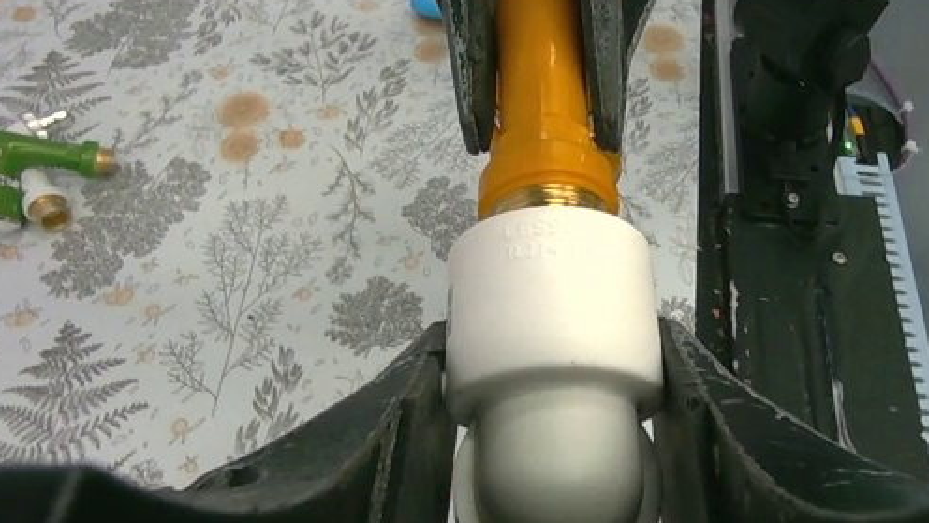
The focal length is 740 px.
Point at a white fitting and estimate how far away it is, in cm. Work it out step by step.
Pixel: (553, 379)
Edge pixels: (450, 408), (656, 408)
Apparent size = 656 − 450 = 206 px
Physical size ≈ 3.3 cm
Distance from the camera = focal length × physical size ÷ apparent size = 740 × 3.3 ÷ 206 = 11.9 cm
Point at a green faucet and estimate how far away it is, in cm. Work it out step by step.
Pixel: (4, 164)
Edge pixels: (15, 228), (36, 136)
Apparent size = √((36 − 15)² + (228 − 136)²) = 94 px
Physical size ≈ 6.6 cm
Distance from the camera = focal length × physical size ÷ apparent size = 740 × 6.6 ÷ 94 = 52.0 cm
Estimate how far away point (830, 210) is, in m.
0.524
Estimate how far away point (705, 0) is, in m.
0.694
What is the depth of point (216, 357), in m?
0.455
